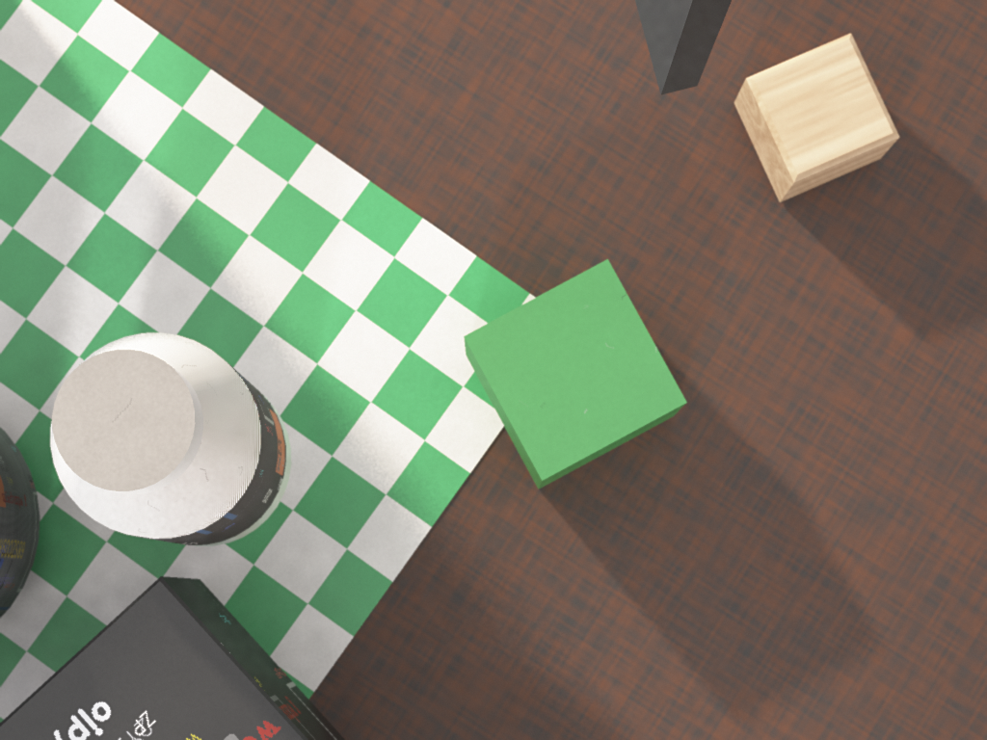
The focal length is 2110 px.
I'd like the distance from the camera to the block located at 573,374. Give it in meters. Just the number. 0.529
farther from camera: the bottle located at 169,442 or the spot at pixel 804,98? spot at pixel 804,98
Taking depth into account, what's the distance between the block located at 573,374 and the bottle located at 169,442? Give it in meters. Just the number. 0.124
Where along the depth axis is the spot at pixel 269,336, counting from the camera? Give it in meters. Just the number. 0.572
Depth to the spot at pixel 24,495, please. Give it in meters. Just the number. 0.545
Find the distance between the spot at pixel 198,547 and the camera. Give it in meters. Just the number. 0.566
